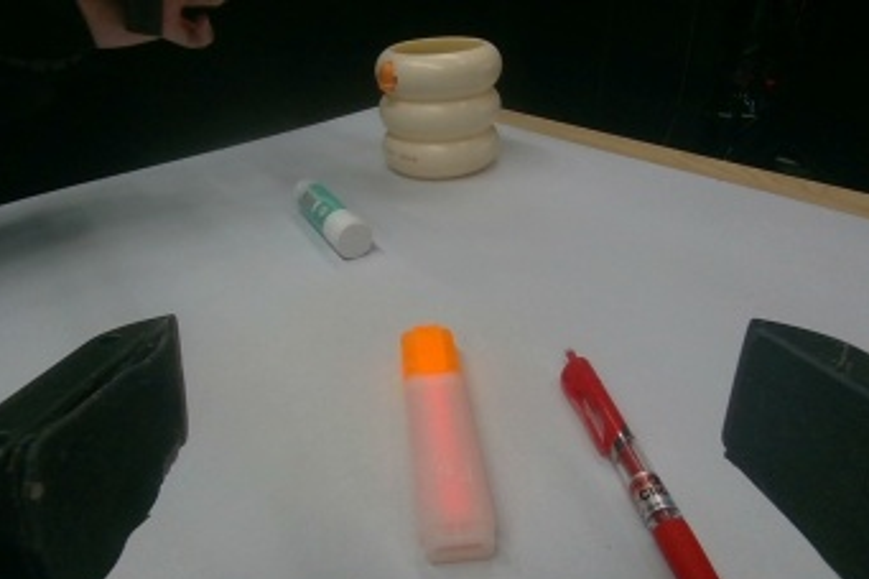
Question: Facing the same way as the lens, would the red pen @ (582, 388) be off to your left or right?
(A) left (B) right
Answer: B

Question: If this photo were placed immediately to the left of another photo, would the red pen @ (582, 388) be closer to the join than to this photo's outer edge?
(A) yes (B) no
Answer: A

